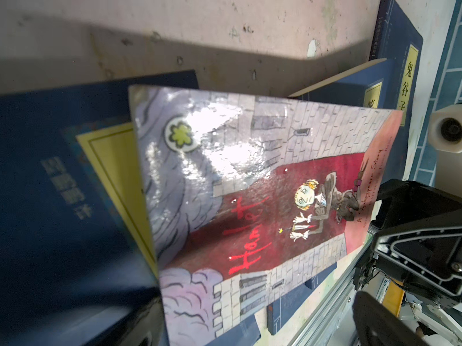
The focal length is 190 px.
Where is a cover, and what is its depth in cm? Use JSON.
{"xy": [260, 169], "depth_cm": 9.5}
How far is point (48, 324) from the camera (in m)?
0.067
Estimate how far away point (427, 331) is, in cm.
72.6
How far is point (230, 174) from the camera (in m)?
0.085
